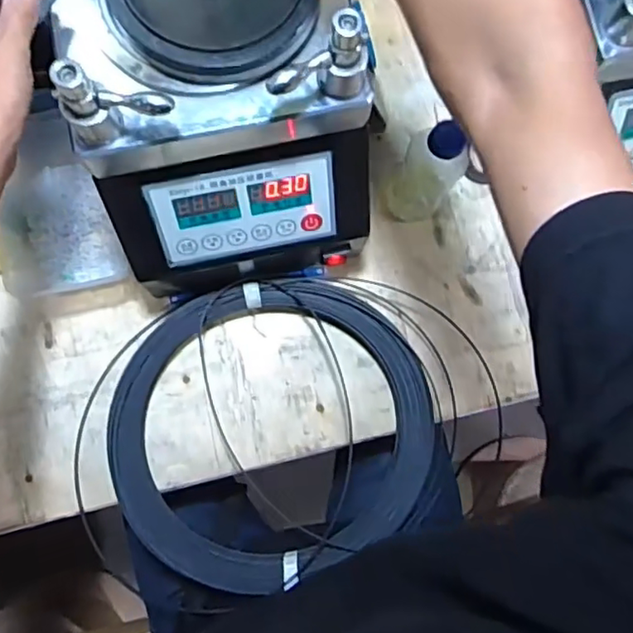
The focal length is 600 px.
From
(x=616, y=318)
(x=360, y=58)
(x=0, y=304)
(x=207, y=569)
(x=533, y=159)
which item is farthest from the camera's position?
(x=0, y=304)

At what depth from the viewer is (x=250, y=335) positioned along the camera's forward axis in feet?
2.095

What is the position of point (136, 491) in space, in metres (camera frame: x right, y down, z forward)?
(-0.176, 0.171, 0.582)

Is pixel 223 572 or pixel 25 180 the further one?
pixel 25 180

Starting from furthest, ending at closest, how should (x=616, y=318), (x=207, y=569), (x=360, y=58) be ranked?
(x=207, y=569) > (x=360, y=58) > (x=616, y=318)

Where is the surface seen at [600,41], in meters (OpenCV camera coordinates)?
(0.217, -0.211, 0.456)

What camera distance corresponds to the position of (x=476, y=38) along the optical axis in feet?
0.981

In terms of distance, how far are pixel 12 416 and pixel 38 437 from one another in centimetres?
3.5

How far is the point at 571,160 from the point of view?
26.4cm

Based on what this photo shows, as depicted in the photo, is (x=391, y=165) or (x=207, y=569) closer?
(x=207, y=569)

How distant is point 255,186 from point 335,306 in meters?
0.167

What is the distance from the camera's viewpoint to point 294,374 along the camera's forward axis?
636mm

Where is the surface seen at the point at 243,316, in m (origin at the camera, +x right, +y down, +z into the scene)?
(-0.079, 0.000, 0.643)

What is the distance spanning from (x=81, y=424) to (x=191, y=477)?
0.127m

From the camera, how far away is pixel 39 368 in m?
0.624

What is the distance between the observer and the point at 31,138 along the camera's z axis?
0.646 m

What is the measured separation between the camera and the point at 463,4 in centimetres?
29.7

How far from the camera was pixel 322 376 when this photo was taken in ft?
2.096

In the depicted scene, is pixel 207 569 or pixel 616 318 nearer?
pixel 616 318

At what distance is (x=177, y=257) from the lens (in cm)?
52.3

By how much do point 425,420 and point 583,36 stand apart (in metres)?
0.397

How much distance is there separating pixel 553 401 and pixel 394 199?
0.425 metres
